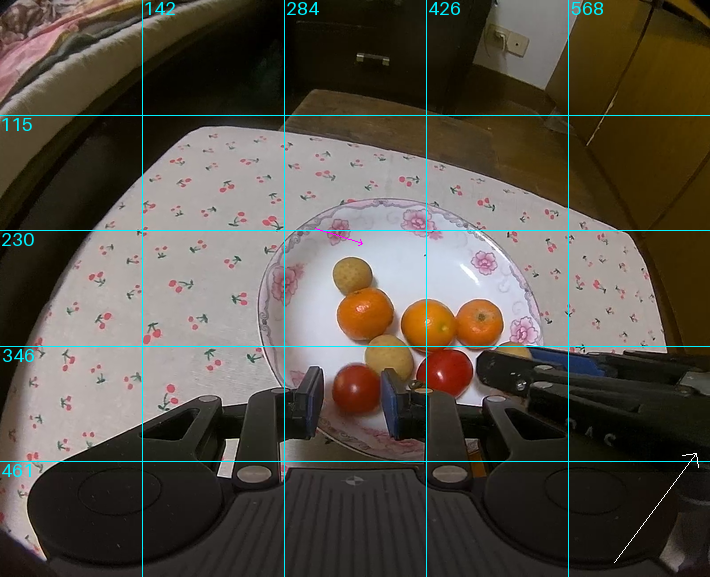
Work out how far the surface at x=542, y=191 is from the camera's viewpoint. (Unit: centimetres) ~80.7 cm
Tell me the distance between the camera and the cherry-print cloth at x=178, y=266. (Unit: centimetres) ~22.9 cm
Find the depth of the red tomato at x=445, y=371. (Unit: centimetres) ~17.8 cm
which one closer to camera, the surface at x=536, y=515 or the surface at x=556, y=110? the surface at x=536, y=515
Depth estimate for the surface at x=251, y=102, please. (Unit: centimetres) ~68.9 cm
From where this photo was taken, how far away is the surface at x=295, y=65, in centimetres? ~78.6 cm
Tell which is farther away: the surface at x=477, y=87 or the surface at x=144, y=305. the surface at x=477, y=87
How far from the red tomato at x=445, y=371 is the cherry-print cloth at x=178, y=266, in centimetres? ~20.3 cm
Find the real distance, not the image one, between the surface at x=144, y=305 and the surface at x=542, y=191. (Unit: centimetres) ~97.3 cm
